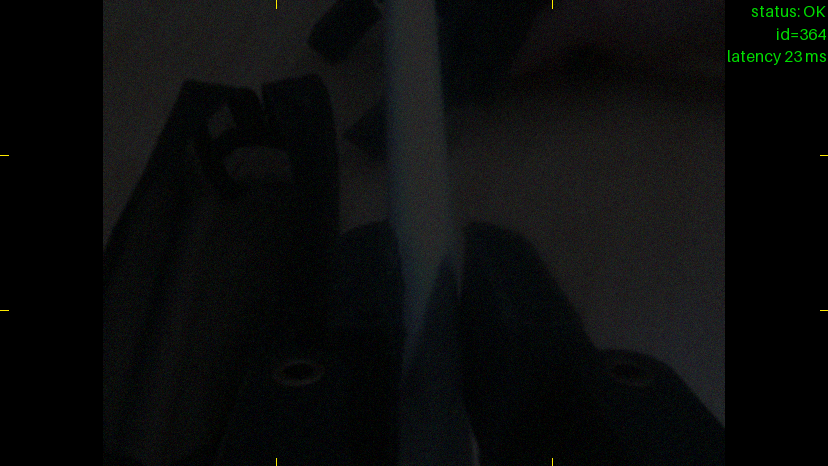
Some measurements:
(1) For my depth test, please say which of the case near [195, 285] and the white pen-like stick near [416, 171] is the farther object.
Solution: the case
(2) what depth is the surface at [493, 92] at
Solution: 10.9 inches
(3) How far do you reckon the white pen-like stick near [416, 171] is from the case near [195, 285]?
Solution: 6.4 inches
